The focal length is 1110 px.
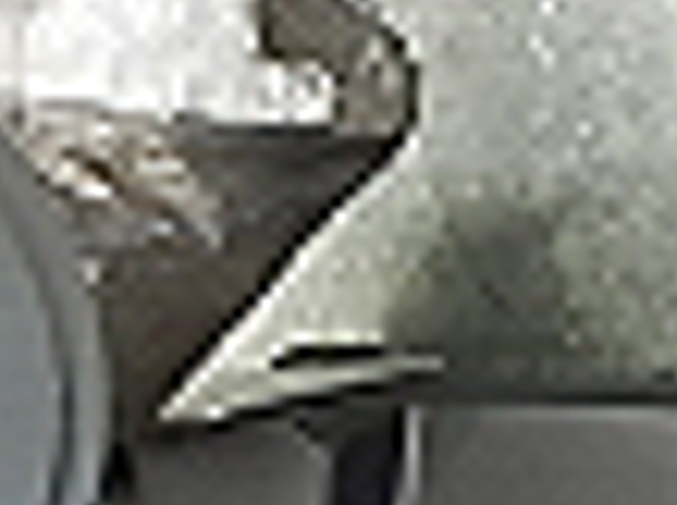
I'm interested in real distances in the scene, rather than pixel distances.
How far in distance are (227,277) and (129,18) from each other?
0.106m

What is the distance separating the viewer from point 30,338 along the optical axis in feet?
0.851

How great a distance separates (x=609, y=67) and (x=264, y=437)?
328mm

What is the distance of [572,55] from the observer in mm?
709

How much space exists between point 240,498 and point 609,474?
17.9 cm

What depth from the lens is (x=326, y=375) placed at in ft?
2.027

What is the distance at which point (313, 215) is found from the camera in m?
0.486

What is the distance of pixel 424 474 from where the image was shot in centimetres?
51.4

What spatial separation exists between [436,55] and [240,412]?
33.5cm

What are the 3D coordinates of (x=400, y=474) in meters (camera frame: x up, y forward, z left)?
(-0.103, 0.518, -0.029)

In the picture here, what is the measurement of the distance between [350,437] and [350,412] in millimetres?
18

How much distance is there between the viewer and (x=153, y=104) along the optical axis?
0.459 metres

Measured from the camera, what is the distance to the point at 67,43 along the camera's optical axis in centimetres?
46.5

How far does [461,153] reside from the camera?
771 mm

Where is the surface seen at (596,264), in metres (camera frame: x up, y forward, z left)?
(-0.007, 0.693, -0.163)

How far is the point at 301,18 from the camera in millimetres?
474

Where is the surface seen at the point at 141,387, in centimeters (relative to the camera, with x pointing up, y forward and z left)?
(-5.8, 49.8, 8.0)
